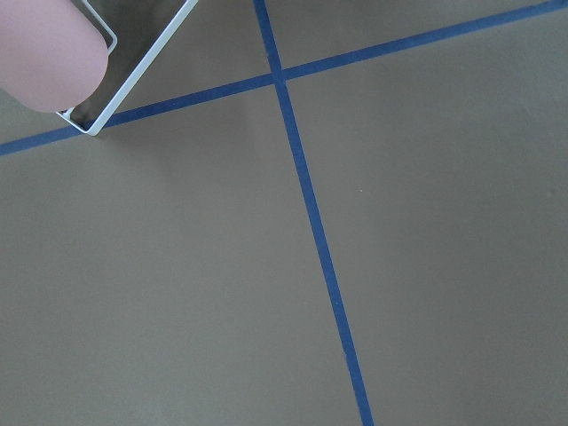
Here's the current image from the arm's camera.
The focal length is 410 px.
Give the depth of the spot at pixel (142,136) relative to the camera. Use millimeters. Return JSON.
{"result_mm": 361}
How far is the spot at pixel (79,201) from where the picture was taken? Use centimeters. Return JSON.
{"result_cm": 36.3}
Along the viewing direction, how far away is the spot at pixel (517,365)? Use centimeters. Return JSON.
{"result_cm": 36.3}
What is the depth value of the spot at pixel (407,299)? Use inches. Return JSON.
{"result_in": 14.3}
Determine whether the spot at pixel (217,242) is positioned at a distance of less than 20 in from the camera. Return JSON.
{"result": true}
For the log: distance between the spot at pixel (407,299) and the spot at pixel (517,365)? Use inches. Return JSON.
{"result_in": 4.5}
